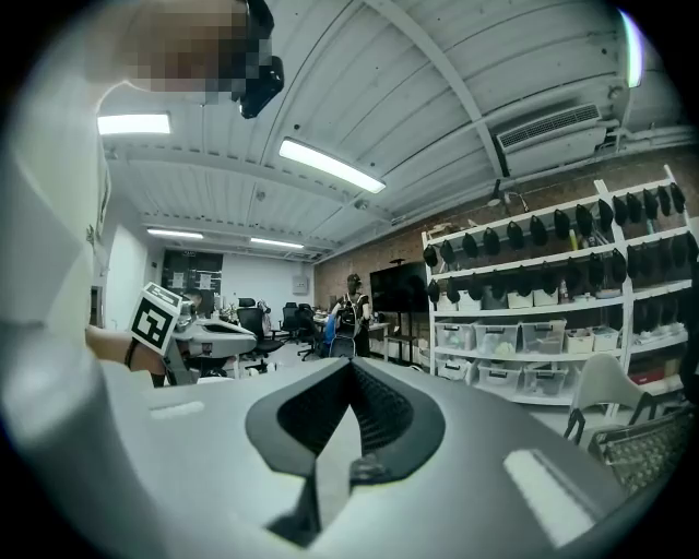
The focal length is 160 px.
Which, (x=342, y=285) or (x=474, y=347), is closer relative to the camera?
(x=474, y=347)

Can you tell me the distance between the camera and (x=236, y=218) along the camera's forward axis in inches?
115.99

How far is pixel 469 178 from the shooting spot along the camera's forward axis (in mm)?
1894

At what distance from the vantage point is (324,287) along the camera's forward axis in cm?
523.3

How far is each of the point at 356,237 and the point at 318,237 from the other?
102.1 cm

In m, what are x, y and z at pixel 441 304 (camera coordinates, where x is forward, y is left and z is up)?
(1.699, -1.020, -0.312)

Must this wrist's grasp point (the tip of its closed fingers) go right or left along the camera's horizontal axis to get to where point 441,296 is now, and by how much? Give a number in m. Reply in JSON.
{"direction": "right", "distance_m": 1.024}

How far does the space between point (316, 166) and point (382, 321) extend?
2.735m

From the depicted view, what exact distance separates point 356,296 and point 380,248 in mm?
1692

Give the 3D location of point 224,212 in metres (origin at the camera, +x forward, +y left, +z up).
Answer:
(2.627, 2.476, 1.254)

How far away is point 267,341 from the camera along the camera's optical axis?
247.5 centimetres

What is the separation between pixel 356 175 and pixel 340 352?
6.546ft

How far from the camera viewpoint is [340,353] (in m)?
1.859

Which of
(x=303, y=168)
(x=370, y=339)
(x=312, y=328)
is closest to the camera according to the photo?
(x=303, y=168)

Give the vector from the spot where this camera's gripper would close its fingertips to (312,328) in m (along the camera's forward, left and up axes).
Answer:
(2.562, 0.639, -0.823)

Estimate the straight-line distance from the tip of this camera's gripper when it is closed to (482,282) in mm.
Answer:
1788

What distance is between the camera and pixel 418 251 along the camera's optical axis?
8.626ft

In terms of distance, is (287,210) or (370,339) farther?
(370,339)

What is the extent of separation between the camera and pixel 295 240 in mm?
3984

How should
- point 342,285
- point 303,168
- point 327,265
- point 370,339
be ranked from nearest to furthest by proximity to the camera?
point 303,168 → point 370,339 → point 342,285 → point 327,265

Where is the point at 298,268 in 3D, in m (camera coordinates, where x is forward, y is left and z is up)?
(5.307, 1.741, 0.279)

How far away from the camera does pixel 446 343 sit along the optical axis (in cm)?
161.9

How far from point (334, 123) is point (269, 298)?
188.96 inches

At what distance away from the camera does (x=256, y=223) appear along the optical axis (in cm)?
323.6

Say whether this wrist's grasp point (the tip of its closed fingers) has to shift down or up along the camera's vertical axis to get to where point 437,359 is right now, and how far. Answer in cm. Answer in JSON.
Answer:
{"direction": "down", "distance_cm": 90.6}

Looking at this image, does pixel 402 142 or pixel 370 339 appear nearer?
pixel 402 142

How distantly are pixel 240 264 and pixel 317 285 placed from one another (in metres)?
2.621
